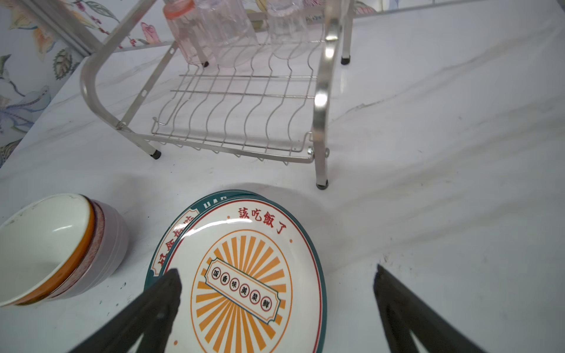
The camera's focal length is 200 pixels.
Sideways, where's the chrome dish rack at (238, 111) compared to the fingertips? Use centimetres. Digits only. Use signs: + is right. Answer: -6.4
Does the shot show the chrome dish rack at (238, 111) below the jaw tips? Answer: no
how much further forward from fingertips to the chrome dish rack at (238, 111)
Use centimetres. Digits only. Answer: 31.4
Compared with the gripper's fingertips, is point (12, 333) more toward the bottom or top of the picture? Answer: bottom
